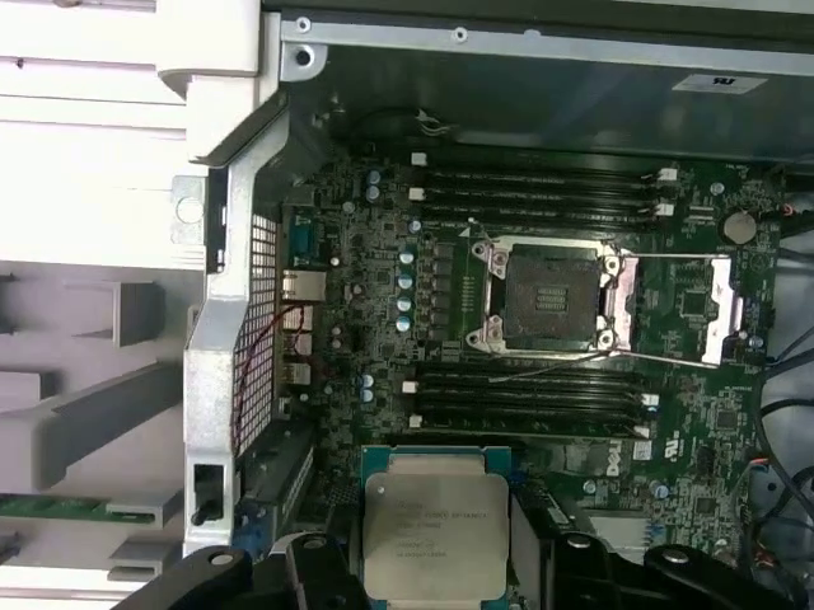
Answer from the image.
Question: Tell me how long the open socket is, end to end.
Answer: about 0.139 meters

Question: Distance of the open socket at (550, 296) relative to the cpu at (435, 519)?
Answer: about 0.202 meters

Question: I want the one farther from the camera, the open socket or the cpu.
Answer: the open socket

